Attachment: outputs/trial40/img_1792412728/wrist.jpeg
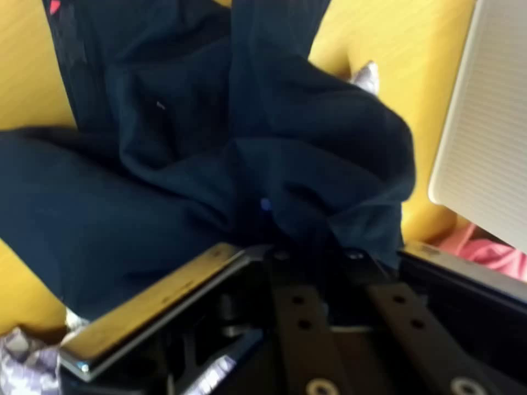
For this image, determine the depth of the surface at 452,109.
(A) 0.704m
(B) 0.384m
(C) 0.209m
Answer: B
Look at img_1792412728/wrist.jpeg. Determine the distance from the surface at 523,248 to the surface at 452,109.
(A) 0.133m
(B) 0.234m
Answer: A
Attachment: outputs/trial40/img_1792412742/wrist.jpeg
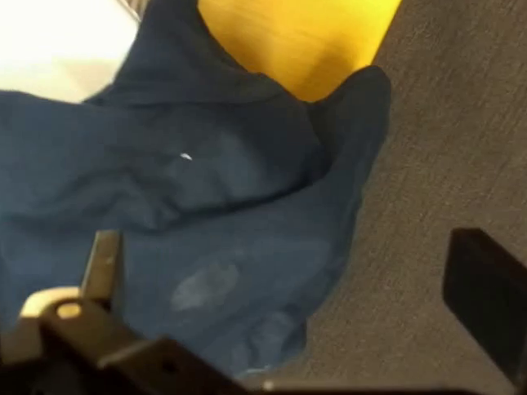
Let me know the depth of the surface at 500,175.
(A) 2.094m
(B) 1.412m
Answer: B
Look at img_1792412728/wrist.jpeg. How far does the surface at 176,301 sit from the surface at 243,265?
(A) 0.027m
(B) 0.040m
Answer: A
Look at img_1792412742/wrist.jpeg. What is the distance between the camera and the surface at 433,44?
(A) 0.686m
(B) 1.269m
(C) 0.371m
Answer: B
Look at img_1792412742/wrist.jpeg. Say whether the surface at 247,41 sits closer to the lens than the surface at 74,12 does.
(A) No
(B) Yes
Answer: A
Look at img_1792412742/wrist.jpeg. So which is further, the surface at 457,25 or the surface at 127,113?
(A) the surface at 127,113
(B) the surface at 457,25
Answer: B
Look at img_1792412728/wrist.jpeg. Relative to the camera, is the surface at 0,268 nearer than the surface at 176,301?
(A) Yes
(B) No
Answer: B
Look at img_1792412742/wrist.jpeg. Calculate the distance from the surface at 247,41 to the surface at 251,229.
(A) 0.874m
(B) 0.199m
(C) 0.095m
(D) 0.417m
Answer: B
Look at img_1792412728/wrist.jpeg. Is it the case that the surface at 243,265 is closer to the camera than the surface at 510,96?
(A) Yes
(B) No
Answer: A
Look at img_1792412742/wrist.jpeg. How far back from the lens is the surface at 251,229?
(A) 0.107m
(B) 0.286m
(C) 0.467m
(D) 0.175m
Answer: B
